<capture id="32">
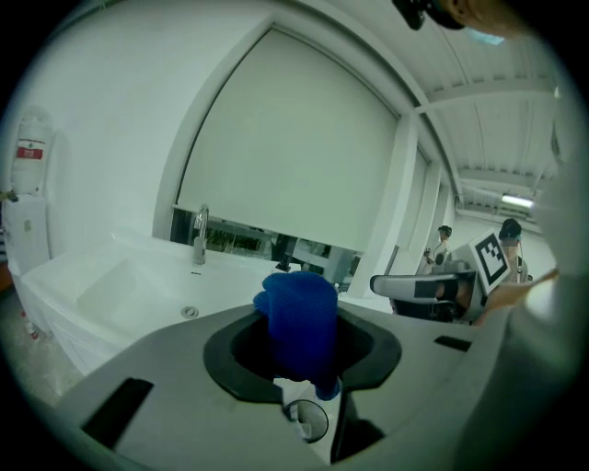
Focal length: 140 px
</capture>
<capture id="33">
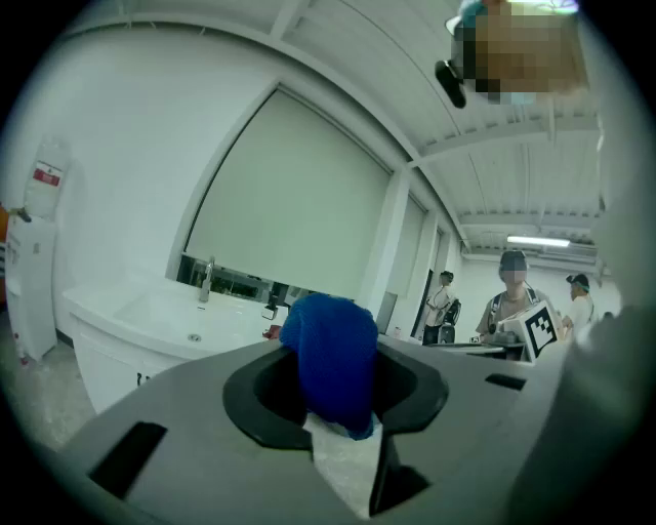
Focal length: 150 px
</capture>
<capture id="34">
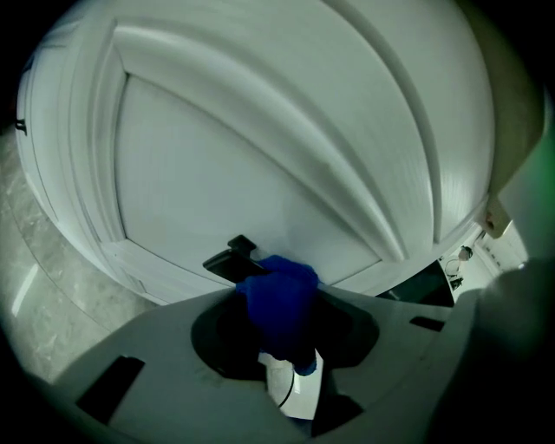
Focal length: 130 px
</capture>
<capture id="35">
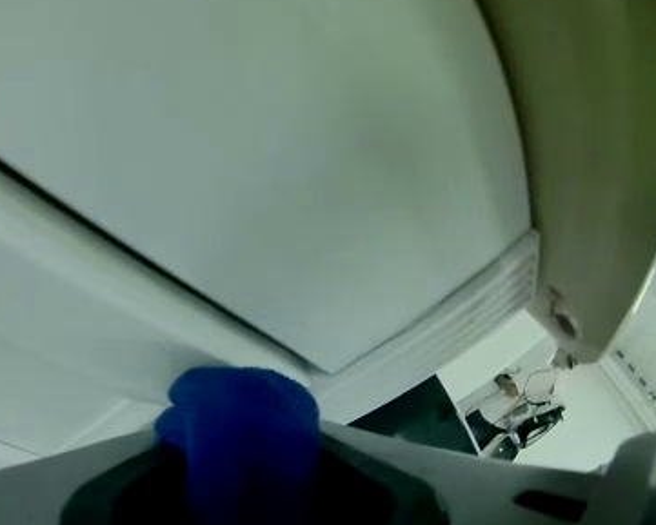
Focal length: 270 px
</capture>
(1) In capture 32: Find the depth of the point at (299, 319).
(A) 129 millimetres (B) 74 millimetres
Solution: (B) 74 millimetres
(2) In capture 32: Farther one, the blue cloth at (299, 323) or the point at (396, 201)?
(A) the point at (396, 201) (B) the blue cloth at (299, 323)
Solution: (A) the point at (396, 201)
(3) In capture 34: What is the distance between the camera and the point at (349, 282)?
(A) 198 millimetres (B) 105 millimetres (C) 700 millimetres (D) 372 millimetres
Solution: (B) 105 millimetres
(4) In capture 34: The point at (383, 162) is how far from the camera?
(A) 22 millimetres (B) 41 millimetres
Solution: (B) 41 millimetres
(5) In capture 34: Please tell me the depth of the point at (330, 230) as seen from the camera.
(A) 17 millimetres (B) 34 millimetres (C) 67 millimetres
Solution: (C) 67 millimetres
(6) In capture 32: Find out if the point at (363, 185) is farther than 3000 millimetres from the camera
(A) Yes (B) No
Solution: (B) No
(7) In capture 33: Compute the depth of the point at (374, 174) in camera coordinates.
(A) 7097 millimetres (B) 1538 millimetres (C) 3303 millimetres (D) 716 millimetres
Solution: (B) 1538 millimetres
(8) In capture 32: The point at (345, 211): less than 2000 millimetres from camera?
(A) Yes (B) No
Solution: (A) Yes
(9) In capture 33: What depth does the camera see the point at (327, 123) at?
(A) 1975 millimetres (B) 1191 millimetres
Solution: (B) 1191 millimetres
